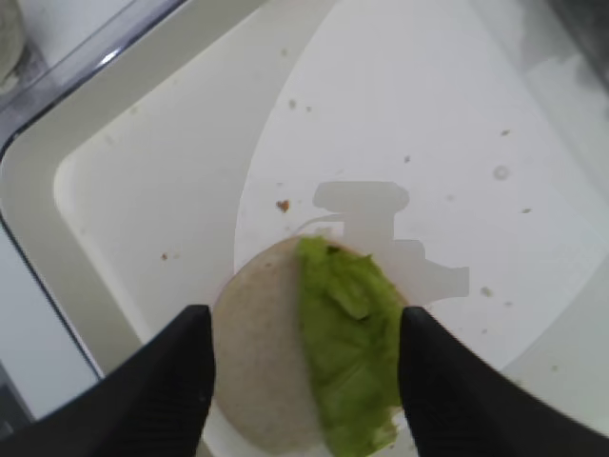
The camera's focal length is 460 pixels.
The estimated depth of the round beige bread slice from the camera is 7.7 inches.
